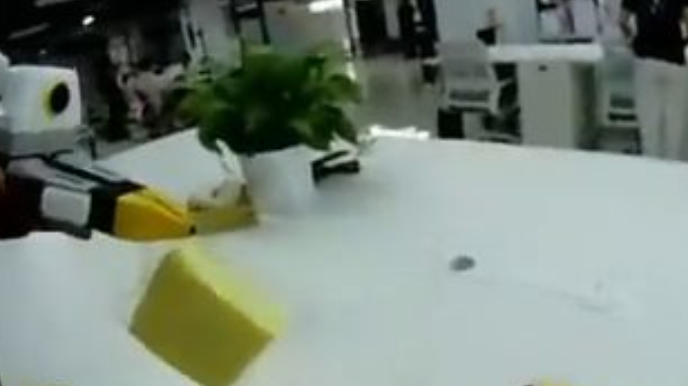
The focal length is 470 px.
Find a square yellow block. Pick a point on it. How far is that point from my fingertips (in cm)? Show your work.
Where the fingertips would meet: pixel (330, 381), depth: about 12.8 cm
Square yellow block: pixel (202, 317), depth: about 28.9 cm
Forward = object depth - fingertip depth = 28.9 - 12.8 = 16.1 cm
Right of the fingertips: about -6.8 cm
Down from the fingertips: about 2.7 cm
Straight-line distance = sqrt(forward^2 + right^2 + down^2) = sqrt(16.1^2 + (-6.8)^2 + 2.7^2) = 17.7 cm
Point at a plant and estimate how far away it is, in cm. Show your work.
Location: (284, 97)
Edges: (182, 102), (349, 102)
Size in the image = 349 - 182 = 167 px
Actual size: about 34.1 cm
Distance = focal length * actual size / size in the image = 470 * 34.1 / 167 = 96.0 cm
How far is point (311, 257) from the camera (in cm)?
74.3
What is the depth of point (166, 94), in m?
5.490
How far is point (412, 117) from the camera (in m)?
4.667
